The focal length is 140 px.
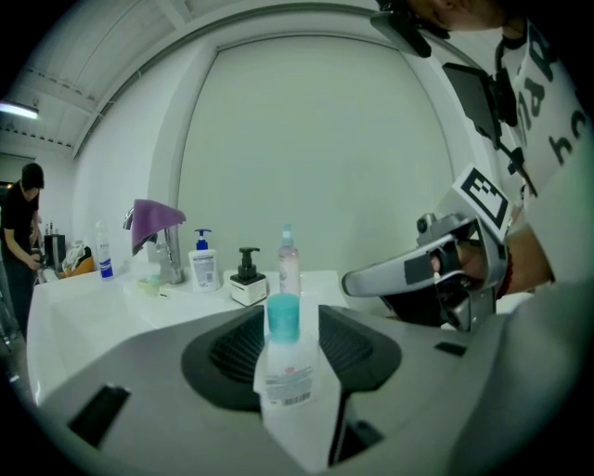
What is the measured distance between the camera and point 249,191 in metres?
0.56

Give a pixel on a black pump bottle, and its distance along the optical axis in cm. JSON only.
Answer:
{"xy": [248, 280], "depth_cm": 29.7}

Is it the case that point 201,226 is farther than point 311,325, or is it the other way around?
point 201,226

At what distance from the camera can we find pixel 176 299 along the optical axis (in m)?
0.27

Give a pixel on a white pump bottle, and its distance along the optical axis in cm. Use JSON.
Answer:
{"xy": [202, 265], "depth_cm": 30.0}

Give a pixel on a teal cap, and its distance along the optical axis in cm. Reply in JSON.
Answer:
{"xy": [283, 319], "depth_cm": 10.1}

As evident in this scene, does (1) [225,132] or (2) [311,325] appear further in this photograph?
(1) [225,132]

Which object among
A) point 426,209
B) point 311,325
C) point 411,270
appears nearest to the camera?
point 411,270

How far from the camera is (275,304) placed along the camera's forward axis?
4.10 inches

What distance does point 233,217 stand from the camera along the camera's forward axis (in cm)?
56.4

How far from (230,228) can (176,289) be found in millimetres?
326

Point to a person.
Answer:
(19,223)

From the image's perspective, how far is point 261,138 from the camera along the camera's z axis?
1.775 ft

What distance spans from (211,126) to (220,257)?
67.7 centimetres

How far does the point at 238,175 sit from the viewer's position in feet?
1.82

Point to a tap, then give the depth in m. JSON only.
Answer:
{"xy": [170, 256], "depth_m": 0.308}

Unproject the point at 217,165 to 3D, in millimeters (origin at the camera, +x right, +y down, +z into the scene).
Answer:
(-368, -344, 555)

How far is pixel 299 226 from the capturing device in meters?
0.56

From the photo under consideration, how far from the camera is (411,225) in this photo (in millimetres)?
533

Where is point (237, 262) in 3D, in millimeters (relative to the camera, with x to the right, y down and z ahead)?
(-258, 102, 572)

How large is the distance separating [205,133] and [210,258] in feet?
2.29

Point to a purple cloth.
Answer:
[153, 219]

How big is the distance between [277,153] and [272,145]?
2.04 inches
